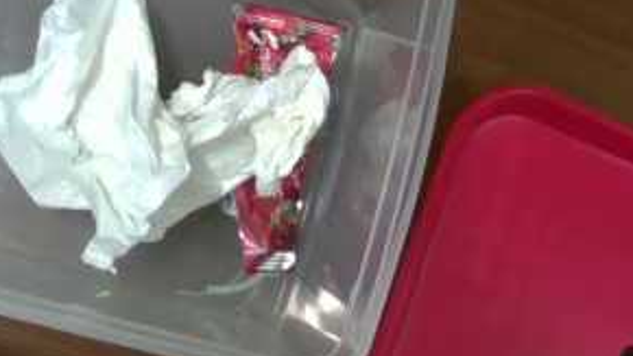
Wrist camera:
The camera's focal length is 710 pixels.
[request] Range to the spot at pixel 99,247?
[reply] 11.7 inches
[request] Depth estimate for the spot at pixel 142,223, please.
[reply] 11.5 inches
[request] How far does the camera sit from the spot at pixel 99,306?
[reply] 12.8 inches
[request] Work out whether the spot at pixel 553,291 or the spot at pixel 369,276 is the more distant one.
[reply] The spot at pixel 553,291
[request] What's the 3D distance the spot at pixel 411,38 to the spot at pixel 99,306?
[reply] 7.3 inches
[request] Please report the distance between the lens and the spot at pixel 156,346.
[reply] 11.9 inches
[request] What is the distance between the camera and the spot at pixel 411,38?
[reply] 11.4 inches
